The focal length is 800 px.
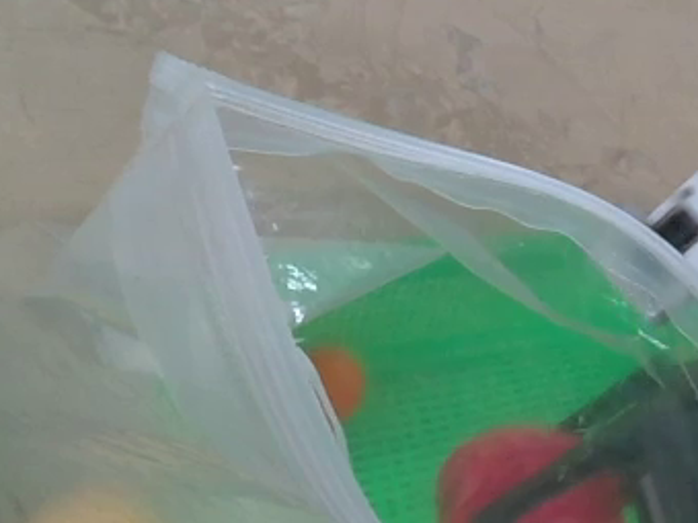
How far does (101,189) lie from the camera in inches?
17.61

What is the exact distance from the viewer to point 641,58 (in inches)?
27.03

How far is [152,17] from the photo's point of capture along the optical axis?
0.50 metres

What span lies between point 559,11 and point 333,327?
389mm

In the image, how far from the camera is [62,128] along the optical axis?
0.45 m

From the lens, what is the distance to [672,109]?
677 millimetres

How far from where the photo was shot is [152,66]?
0.49 metres

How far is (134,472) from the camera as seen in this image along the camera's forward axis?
382 mm

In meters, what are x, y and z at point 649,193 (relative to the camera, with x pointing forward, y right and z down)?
(0.623, 0.241, -0.055)

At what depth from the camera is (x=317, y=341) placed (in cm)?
42.0

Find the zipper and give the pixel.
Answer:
(436, 154)

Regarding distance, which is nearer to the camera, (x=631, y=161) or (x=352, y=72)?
(x=352, y=72)

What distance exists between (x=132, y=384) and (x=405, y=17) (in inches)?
13.22

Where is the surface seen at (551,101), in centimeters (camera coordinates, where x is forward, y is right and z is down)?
(61.8, 15.8, -12.4)

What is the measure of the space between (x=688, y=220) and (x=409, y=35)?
0.38 m

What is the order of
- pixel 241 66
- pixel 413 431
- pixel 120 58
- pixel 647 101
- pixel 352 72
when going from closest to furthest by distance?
pixel 413 431 < pixel 120 58 < pixel 241 66 < pixel 352 72 < pixel 647 101

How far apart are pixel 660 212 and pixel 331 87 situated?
32.4 cm

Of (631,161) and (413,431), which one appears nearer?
(413,431)
